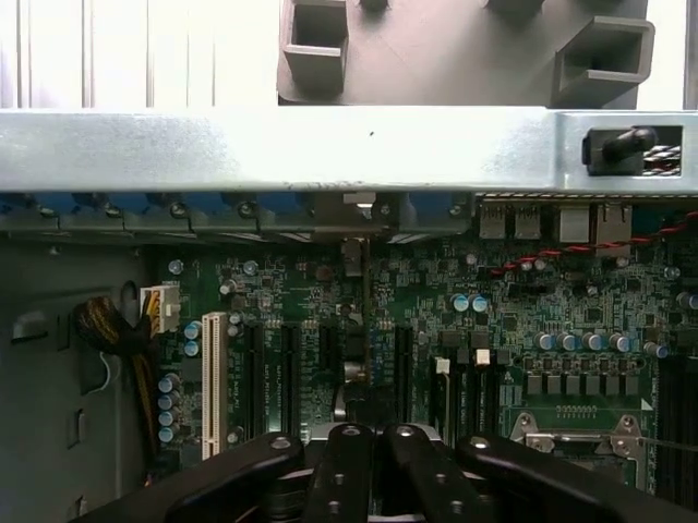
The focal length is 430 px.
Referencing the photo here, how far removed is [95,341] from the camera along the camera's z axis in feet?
0.555

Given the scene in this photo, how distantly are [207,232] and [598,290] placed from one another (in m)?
0.205

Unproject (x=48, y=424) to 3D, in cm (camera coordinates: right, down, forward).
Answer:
(-11.6, 6.1, 16.4)

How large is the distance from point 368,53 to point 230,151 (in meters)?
0.194

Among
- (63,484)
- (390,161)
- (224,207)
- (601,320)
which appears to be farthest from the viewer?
(601,320)

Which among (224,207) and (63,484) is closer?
(224,207)

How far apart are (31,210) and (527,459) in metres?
0.150

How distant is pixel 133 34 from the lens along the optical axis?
251 millimetres

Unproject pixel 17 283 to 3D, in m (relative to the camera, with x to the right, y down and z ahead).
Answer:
(-0.115, 0.006, 0.147)

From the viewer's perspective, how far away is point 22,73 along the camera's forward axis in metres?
0.251

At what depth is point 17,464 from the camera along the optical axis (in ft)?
0.491

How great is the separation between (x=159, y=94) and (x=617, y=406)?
1.032ft

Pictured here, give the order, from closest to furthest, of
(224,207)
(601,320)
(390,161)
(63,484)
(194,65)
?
(390,161), (224,207), (63,484), (601,320), (194,65)

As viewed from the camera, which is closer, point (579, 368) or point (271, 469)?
point (271, 469)

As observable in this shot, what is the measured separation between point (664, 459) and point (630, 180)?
222 mm

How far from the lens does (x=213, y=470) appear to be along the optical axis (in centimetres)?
8.9

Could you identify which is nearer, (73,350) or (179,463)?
(73,350)

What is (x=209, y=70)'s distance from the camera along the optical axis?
0.253 metres

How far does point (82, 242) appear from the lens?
17.1cm

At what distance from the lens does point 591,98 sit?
23.2 cm

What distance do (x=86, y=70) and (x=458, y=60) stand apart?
0.218 m

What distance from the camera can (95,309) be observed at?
17.1cm

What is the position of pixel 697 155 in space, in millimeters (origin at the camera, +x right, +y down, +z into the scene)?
(69, -22, 84)
